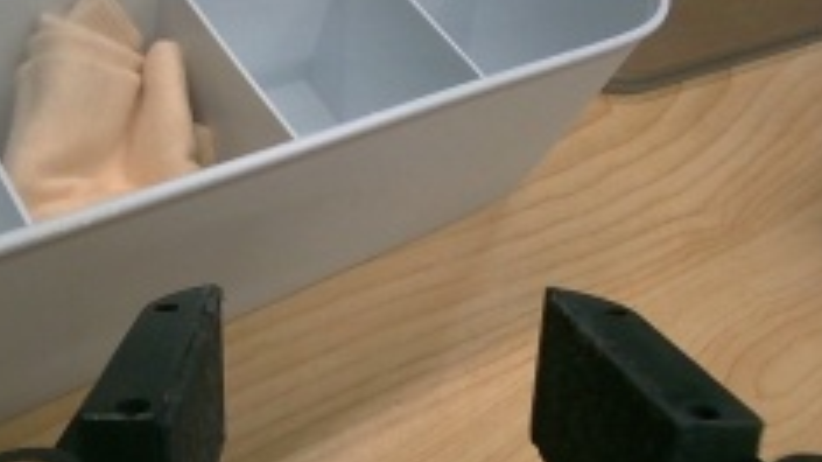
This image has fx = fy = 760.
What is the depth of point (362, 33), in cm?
22.8
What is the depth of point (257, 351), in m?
0.204
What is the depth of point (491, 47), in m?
0.264
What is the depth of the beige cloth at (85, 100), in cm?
18.0
